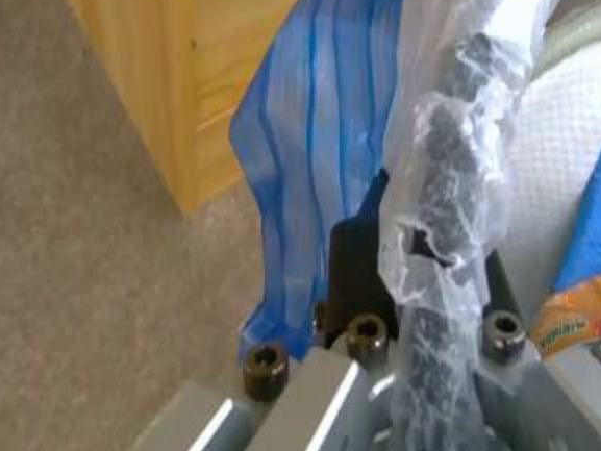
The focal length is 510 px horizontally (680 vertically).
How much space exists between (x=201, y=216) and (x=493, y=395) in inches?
16.98

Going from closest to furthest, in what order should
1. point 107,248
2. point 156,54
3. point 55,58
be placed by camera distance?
point 156,54
point 107,248
point 55,58

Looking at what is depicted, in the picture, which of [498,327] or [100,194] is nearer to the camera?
[498,327]

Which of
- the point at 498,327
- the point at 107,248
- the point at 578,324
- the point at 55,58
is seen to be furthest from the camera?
the point at 55,58

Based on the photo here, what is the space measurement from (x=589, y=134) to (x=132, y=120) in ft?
1.506

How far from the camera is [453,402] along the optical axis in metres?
0.094

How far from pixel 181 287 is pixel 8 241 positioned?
0.492 ft

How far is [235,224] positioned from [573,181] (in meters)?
0.368

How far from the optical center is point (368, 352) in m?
0.099

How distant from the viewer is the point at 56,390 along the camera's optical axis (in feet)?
1.387

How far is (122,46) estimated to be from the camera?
1.566 feet

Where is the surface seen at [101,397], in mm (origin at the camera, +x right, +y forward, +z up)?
(-157, 425, -102)

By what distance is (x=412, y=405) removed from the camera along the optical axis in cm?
9.4

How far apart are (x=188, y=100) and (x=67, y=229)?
0.160 m

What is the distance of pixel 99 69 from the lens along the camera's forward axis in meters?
0.563

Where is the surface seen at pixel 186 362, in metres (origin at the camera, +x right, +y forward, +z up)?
(-0.094, 0.445, -0.087)

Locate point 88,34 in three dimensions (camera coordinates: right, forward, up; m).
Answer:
(-0.228, 0.573, 0.155)

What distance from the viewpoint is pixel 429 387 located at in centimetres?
9.4

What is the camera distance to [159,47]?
39.3 cm

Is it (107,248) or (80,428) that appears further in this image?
(107,248)

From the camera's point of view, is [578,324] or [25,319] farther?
[25,319]

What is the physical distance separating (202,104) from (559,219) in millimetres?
324

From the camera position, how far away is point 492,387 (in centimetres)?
9.4
